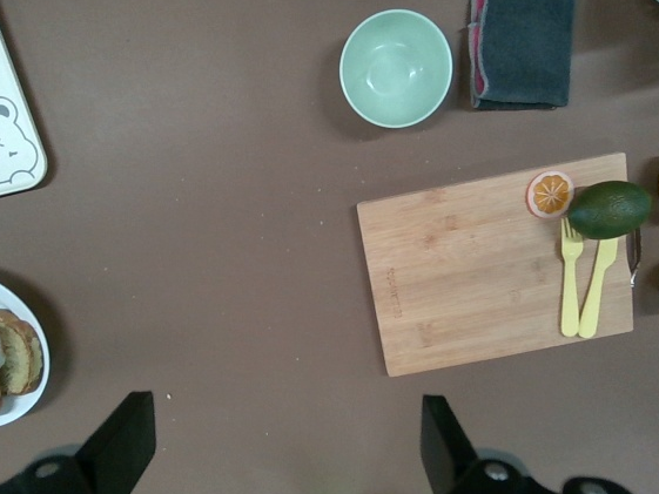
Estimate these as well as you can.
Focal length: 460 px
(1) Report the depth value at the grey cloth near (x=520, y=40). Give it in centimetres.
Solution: approx. 51 centimetres
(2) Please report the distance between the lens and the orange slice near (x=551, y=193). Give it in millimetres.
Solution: approx. 548 millimetres
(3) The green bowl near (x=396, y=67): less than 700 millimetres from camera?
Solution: yes
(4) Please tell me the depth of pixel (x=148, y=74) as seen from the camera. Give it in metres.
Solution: approx. 0.53 metres
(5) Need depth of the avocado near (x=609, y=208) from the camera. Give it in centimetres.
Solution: approx. 50 centimetres
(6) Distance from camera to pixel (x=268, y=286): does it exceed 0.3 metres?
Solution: yes
